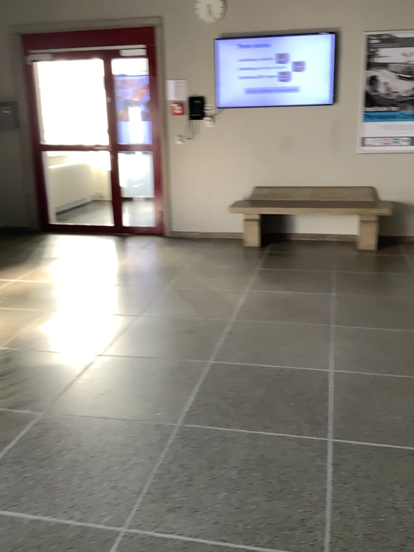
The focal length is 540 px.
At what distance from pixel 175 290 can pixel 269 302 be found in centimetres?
84

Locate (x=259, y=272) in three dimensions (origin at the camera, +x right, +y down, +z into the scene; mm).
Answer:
(479, -35, 4949)

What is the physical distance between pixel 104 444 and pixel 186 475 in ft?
1.41

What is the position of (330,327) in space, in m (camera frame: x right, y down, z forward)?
(0.82, 0.35, 3.63)

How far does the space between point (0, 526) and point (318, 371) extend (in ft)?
5.72

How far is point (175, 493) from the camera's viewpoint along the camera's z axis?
2097mm

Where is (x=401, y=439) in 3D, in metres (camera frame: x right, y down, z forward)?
(0.84, 0.71, 2.37)

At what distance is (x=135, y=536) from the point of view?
1.89 metres

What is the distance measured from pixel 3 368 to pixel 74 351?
419 millimetres

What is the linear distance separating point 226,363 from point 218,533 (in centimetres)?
132

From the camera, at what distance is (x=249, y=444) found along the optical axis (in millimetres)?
2377

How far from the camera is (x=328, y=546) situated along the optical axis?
1.82 metres

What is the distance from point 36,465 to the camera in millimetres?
2300

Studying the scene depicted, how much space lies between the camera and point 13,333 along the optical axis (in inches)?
146

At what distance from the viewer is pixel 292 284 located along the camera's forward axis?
455cm

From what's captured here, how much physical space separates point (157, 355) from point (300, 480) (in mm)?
1361

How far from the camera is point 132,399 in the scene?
2.80m

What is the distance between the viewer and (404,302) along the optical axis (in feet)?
13.3
